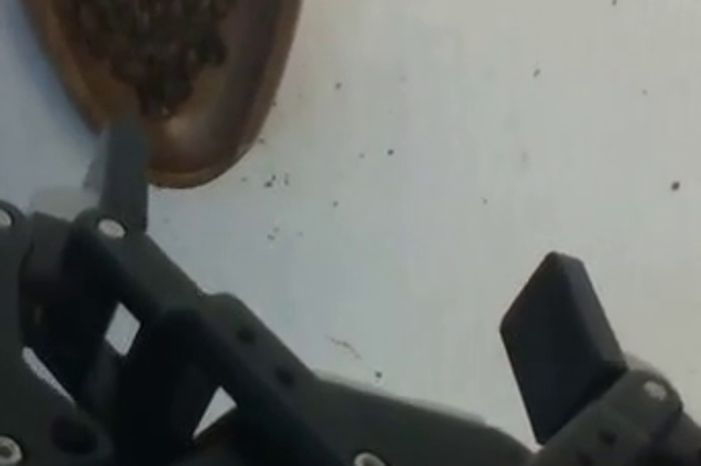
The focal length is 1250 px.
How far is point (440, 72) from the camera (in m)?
0.37
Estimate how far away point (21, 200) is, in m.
0.38
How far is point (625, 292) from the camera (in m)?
0.44
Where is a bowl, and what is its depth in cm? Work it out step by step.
Pixel: (210, 132)
Opposite edges: (35, 29), (294, 29)
Apparent size = 294 - 35 = 259 px
Physical size: about 6.8 cm
Depth = focal length * physical size / apparent size = 1250 * 6.8 / 259 = 32.8 cm
